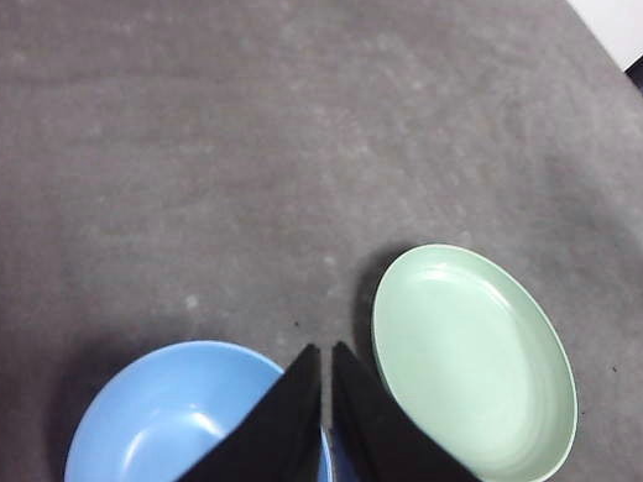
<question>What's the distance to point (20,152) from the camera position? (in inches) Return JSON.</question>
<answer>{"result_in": 15.2}</answer>
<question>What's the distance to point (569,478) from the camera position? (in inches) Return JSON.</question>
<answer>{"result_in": 18.4}</answer>
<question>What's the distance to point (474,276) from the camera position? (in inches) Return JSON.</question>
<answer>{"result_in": 20.4}</answer>
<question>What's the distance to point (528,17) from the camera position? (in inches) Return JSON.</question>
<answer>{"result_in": 36.7}</answer>
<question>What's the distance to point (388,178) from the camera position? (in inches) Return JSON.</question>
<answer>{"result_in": 21.8}</answer>
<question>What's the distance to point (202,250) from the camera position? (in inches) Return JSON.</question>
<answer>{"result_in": 16.2}</answer>
